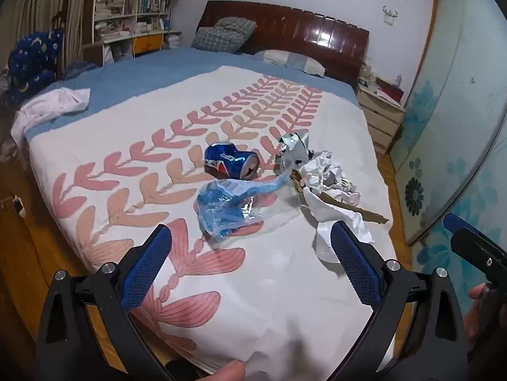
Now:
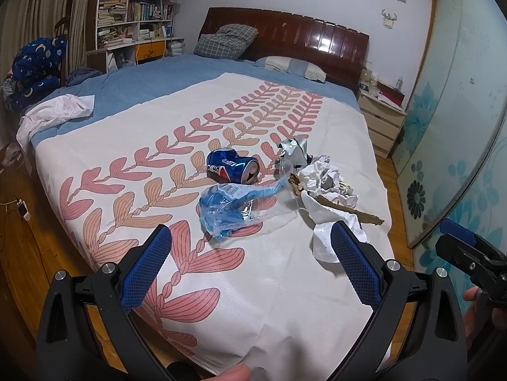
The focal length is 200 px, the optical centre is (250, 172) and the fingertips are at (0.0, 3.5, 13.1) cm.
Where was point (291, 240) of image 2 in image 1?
[293, 239]
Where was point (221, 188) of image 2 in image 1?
[220, 184]
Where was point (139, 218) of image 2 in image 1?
[134, 216]
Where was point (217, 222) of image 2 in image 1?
[217, 221]
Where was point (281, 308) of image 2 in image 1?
[284, 311]
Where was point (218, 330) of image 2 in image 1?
[218, 335]
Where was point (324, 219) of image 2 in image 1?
[327, 217]
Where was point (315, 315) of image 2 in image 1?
[318, 317]
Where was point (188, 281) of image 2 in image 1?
[186, 283]
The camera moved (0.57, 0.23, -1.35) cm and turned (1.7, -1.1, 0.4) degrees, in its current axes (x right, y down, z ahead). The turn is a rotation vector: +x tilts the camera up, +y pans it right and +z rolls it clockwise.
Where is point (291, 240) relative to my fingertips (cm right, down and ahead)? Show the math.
Same point in image 1: (293, 239)
Lens distortion: small
Without the rotation = (293, 239) rotated by (-1.7, 1.1, -0.4) degrees = (298, 246)
Parallax in x = 298 - 291 = 7 px, too small to triangulate
Estimated depth ~ 26.2 cm
Right of the camera ~ 5.8 cm
Down from the camera ~ 9.4 cm
Offset = (right, down, depth) - fingertips = (5.8, 9.4, 26.2) - (0.0, 3.5, 13.1) = (5.8, 5.9, 13.1) cm
Between the fingers? no
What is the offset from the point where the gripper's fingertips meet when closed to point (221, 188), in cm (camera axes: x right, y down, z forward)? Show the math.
Same point in image 1: (220, 184)
Lens distortion: small
Without the rotation = (220, 184) rotated by (-1.7, 1.1, -0.4) degrees = (224, 190)
Parallax in x = 224 - 221 = 3 px, too small to triangulate
Estimated depth ~ 29.1 cm
Right of the camera = (x - centre x) * depth / focal length = (221 - 250) * 29.1 / 200 = -4.2 cm
Down from the camera = (y - centre y) * depth / focal length = (188 - 172) * 29.1 / 200 = 2.3 cm
Offset = (right, down, depth) - fingertips = (-4.2, 2.3, 29.1) - (0.0, 3.5, 13.1) = (-4.2, -1.2, 16.0) cm
Between the fingers? no
